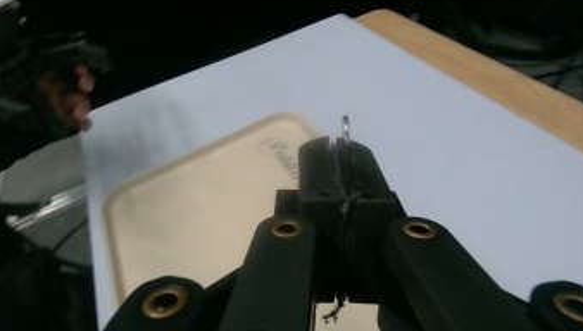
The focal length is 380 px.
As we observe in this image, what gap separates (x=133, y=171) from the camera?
0.49 meters

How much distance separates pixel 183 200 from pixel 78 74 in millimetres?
182

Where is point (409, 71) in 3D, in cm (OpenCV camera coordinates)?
(17.1, -13.6, 53.7)

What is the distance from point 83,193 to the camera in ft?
4.37

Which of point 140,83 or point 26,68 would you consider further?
point 140,83

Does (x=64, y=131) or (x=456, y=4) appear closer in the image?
(x=64, y=131)

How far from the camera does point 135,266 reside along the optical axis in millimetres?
384

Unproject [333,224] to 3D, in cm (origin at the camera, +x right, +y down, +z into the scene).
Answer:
(0.9, 1.3, 8.2)

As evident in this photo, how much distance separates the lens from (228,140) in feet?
1.60

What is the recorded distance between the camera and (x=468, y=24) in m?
1.50

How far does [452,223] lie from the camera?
14.06 inches

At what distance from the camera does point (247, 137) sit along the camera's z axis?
494mm

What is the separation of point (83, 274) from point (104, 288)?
7.0cm

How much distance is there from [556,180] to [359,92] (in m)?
0.26

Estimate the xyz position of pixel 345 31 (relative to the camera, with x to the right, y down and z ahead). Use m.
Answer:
(0.095, -0.235, 0.650)

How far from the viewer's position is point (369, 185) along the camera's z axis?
8.8 centimetres

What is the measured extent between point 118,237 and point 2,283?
0.11 meters

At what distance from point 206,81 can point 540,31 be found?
137.2 centimetres

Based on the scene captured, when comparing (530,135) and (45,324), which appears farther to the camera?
(530,135)

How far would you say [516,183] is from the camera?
37.5 cm

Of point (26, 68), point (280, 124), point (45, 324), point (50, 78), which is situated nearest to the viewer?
point (45, 324)

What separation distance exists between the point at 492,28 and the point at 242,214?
148.0cm

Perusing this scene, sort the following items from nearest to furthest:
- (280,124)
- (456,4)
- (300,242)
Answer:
(300,242) < (280,124) < (456,4)
